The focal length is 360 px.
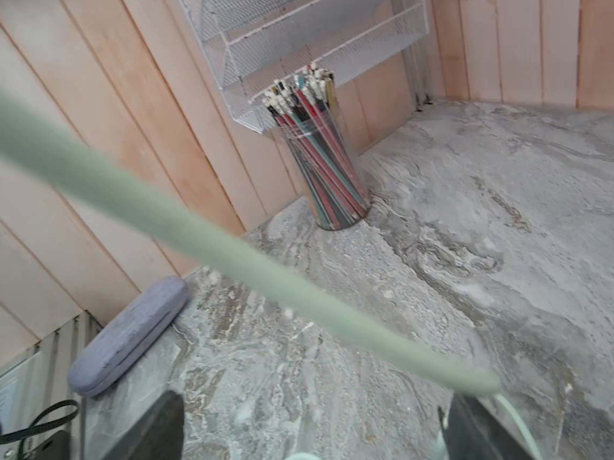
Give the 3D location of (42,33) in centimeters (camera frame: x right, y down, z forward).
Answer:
(-33.8, -23.7, 44.9)

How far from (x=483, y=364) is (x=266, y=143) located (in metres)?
0.478

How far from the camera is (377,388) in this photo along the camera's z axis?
303 millimetres

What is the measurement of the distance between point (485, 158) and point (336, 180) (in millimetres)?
210

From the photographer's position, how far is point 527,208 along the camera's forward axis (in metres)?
0.383

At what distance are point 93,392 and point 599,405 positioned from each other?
1.515 feet

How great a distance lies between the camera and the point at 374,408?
293mm

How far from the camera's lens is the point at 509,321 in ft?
0.982

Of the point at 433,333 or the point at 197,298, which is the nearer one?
the point at 433,333

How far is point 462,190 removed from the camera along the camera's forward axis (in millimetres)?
447

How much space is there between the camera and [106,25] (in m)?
0.475

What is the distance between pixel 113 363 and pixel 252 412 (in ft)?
0.621

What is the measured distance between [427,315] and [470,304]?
0.129 feet

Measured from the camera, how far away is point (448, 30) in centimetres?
62.7

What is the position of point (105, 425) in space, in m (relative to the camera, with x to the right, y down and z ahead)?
(-0.208, 0.189, 0.390)

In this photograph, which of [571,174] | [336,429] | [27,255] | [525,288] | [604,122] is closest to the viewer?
[336,429]

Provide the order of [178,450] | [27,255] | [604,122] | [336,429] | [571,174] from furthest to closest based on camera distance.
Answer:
[27,255] → [604,122] → [571,174] → [336,429] → [178,450]

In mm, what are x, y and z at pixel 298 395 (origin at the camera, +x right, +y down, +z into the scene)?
(-7, 136, 327)

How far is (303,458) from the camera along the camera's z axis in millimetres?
275

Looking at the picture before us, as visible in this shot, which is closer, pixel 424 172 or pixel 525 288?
pixel 525 288

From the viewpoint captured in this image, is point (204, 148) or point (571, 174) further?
point (204, 148)

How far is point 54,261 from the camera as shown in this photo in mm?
544

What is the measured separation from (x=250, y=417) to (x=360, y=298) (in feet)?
0.481
